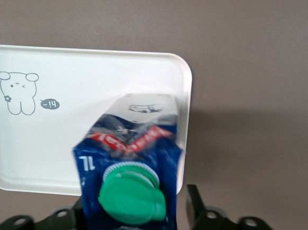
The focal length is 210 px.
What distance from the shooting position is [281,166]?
304 mm

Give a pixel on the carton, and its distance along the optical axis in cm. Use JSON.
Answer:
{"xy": [130, 150], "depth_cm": 10.2}

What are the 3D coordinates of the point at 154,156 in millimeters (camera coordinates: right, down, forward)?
(0, 20, 98)

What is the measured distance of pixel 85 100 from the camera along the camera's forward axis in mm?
298

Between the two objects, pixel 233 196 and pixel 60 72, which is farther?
pixel 233 196

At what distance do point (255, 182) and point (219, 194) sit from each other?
0.059 metres

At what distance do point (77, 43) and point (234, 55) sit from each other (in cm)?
21.6

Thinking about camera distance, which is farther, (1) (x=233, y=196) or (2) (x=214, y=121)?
(1) (x=233, y=196)

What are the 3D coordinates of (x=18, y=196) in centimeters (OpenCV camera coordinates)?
(-22.4, 13.6, 33.7)

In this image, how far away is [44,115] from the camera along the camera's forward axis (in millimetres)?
306

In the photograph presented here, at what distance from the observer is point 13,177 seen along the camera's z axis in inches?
13.03

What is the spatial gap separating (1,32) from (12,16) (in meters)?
0.027

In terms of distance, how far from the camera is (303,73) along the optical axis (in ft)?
0.909

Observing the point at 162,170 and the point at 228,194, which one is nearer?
the point at 162,170

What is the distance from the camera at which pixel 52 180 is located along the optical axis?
0.328 metres

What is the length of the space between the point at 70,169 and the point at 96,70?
0.526 ft

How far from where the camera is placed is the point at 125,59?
0.921 feet

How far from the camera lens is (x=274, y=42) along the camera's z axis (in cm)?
27.2
